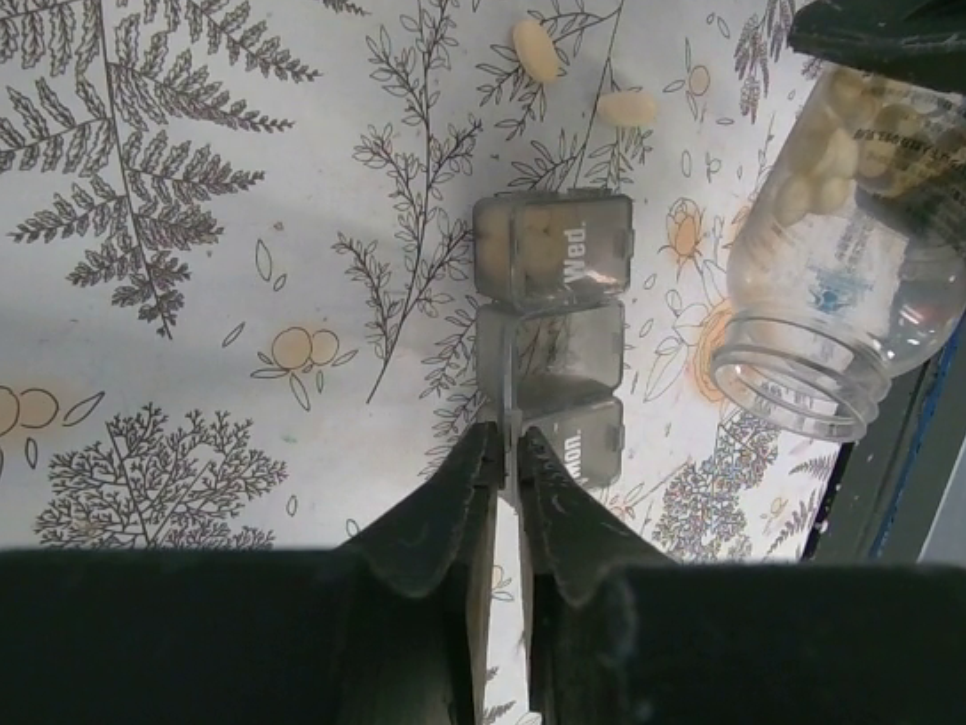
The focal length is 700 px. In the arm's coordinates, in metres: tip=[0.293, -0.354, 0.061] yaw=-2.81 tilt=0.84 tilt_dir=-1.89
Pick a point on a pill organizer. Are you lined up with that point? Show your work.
Pill organizer: at (553, 249)
Spot straight below the gripper: (409, 390)
Offset right in the image ≈ 0.028 m
Offset up in the image ≈ 0.039 m
Image right, in the arm's axes = (cos(yaw), sin(yaw)) = (cos(-2.81), sin(-2.81)) = (-0.946, -0.326)
Image up, in the arm's axes = (-sin(yaw), cos(yaw)) = (0.326, -0.946)
Move = offset right × image right + offset up × image up = 0.028 × (-0.946, -0.326) + 0.039 × (0.326, -0.946) = (-0.014, -0.046) m
New position = tip + move = (0.293, -0.354) + (-0.014, -0.046) = (0.279, -0.400) m
Distance to move = √((-0.014)² + (-0.046)²) = 0.048 m
Lined up (within 0.02 m)? 0.048 ≥ 0.02, so no
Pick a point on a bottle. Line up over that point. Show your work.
Bottle: at (860, 247)
Spot straight below the gripper: (409, 390)
Offset right in the image ≈ 0.062 m
Offset up in the image ≈ 0.043 m
Image right, in the arm's axes = (cos(yaw), sin(yaw)) = (cos(-2.81), sin(-2.81)) = (-0.946, -0.326)
Image up, in the arm's axes = (-sin(yaw), cos(yaw)) = (0.326, -0.946)
Move = offset right × image right + offset up × image up = 0.062 × (-0.946, -0.326) + 0.043 × (0.326, -0.946) = (-0.045, -0.061) m
New position = tip + move = (0.293, -0.354) + (-0.045, -0.061) = (0.248, -0.415) m
Distance to move = √((-0.045)² + (-0.061)²) = 0.076 m
Lined up already (within 0.02 m)? 0.076 ≥ 0.02, so no
